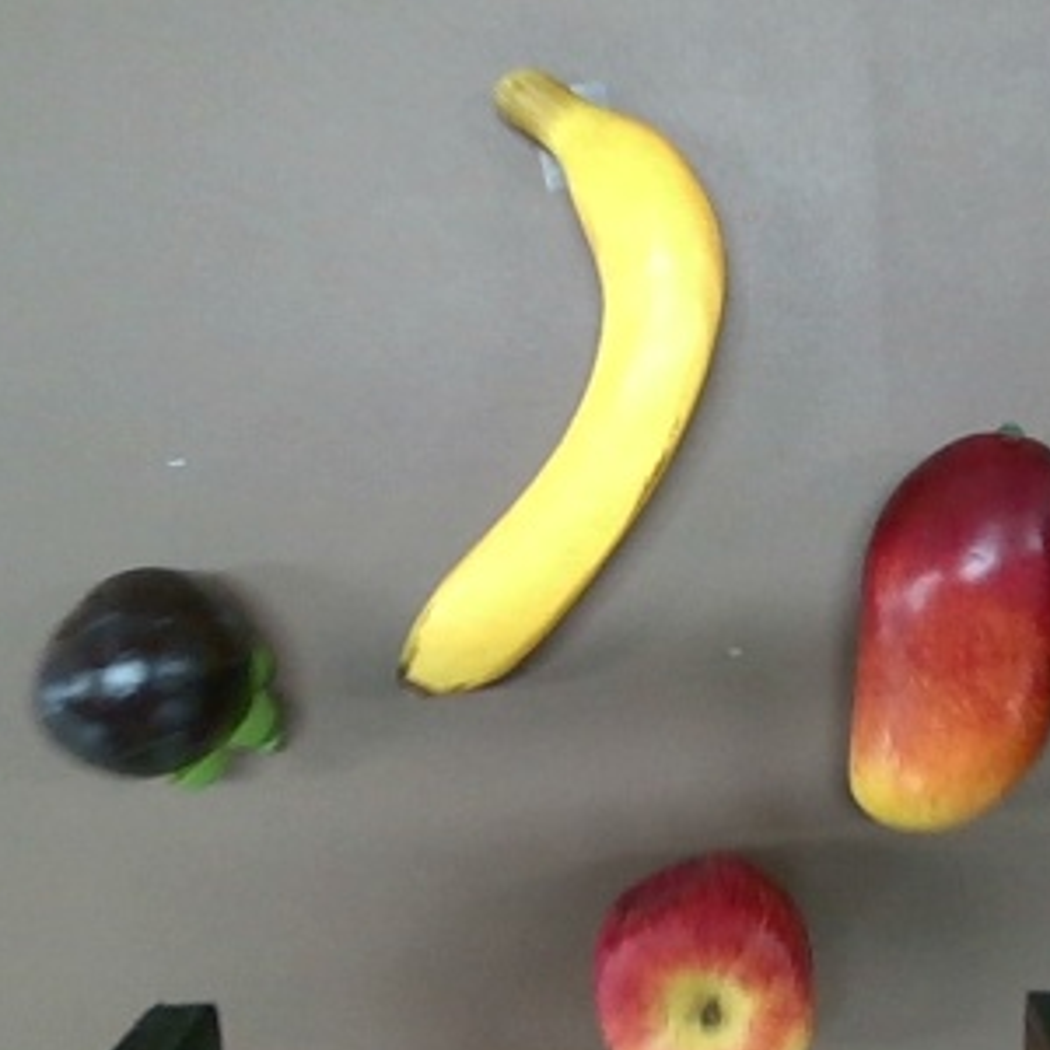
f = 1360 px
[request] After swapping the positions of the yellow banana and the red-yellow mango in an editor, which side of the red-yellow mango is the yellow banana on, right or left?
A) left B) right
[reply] B)
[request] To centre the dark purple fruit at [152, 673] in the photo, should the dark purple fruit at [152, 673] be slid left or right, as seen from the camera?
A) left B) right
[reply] B)
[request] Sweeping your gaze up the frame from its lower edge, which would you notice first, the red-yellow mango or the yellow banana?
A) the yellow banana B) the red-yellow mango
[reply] B)
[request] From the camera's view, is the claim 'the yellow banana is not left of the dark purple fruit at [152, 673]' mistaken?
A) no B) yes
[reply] A)
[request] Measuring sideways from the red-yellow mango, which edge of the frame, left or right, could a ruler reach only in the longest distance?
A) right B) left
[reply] B)
